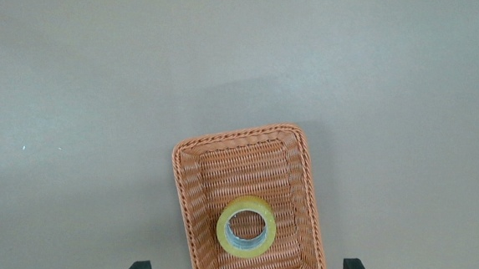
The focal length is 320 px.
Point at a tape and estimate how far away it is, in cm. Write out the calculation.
Position in the image: (238, 246)
Endpoints: (246, 196), (246, 257)
Size in the image = 257 - 196 = 61 px
True size ~ 11.4 cm
Depth = focal length * true size / size in the image = 320 * 11.4 / 61 = 59.8 cm
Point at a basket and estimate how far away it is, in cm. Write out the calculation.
Position in the image: (262, 162)
Endpoints: (186, 229), (316, 208)
Size in the image = sqrt((316 - 186)**2 + (229 - 208)**2) = 132 px
True size ~ 24.3 cm
Depth = focal length * true size / size in the image = 320 * 24.3 / 132 = 58.9 cm
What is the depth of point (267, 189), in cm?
63.9
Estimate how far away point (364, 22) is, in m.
0.609
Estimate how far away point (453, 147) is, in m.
0.636
